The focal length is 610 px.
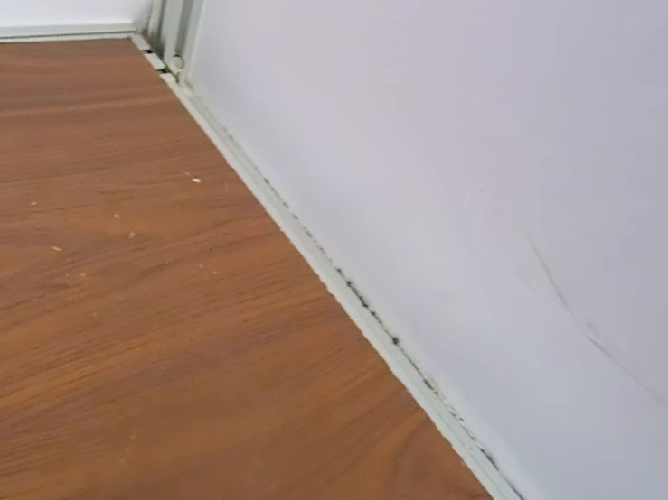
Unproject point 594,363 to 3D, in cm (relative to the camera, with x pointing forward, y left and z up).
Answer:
(30.8, -10.8, -4.9)

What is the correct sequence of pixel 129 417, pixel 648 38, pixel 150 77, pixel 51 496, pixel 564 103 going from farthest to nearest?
pixel 150 77 → pixel 564 103 → pixel 648 38 → pixel 129 417 → pixel 51 496

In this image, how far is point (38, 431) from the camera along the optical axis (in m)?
0.23

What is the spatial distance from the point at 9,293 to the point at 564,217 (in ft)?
0.84

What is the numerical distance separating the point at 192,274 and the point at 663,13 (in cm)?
22.2

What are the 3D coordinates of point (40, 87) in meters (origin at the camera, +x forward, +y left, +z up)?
(0.417, 0.213, 0.113)

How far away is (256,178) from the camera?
1.444 feet

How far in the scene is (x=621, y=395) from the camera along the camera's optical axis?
0.30 meters

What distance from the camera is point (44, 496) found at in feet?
0.68

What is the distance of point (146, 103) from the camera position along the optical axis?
0.45 m

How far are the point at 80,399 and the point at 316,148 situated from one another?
22.4 cm

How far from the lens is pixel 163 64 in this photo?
1.668ft

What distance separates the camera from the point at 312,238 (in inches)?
16.41

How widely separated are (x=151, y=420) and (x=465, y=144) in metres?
0.20

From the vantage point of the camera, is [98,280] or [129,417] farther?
[98,280]

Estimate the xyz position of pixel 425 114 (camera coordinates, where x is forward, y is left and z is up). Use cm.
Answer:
(35.3, -4.2, 6.5)

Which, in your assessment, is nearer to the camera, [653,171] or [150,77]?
[653,171]

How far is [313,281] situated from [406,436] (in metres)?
0.10

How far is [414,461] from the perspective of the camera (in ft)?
1.00

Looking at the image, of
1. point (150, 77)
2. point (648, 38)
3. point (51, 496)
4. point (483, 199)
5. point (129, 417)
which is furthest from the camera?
point (150, 77)

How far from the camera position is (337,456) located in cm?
28.6

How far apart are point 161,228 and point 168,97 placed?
0.16m

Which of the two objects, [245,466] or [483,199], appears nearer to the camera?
[245,466]
